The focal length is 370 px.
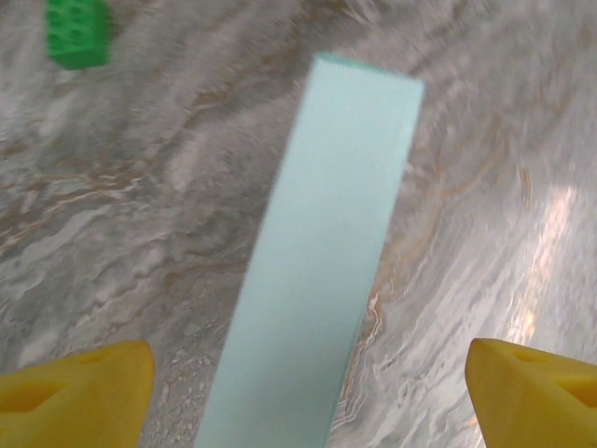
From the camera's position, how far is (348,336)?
11.8 cm

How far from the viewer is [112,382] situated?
7.6 cm

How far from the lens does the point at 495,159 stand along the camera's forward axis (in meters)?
0.22

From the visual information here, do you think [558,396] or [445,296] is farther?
[445,296]

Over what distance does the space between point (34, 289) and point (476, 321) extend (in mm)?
280

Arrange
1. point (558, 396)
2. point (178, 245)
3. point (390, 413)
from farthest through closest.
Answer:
point (178, 245), point (390, 413), point (558, 396)

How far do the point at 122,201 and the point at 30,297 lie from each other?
8.8 cm

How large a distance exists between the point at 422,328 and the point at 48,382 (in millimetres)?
191

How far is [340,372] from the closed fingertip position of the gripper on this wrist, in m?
0.03

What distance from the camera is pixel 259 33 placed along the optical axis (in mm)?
246

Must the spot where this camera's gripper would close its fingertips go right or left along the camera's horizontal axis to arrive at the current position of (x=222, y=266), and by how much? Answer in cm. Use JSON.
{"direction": "left", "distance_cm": 5.2}

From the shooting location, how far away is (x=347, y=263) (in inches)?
4.74

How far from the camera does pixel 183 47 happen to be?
0.818 feet

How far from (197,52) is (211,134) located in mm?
60

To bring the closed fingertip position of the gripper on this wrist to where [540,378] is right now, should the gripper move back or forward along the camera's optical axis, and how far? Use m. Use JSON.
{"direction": "back", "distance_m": 0.025}

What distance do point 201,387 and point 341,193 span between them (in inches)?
6.55

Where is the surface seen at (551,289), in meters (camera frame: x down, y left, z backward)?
(0.038, -0.145, -0.212)

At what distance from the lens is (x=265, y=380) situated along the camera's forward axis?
0.12 metres

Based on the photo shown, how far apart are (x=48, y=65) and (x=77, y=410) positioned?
27.8 centimetres

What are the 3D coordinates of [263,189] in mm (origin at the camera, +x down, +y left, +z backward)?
(-22, 25, -233)

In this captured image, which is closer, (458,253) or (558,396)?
(558,396)

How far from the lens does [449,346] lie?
0.700 ft

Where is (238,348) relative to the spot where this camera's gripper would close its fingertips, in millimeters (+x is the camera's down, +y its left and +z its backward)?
(6, 23, -27)

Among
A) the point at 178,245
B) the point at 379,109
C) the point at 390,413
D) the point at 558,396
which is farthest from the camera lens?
the point at 178,245

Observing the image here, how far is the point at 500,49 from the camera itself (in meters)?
0.23

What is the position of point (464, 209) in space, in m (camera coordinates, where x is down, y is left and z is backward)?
(-0.009, -0.098, -0.221)

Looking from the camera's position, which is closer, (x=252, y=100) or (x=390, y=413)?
(x=390, y=413)
